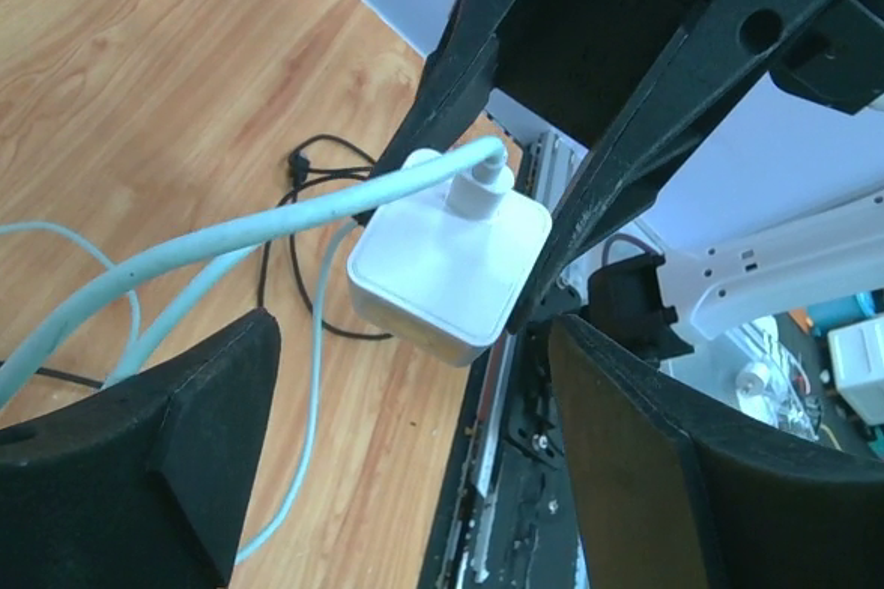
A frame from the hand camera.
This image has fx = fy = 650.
Q: What's the spacing between the jaw tips and the white plug at column 447, row 247? [cm]
A: 3.1 cm
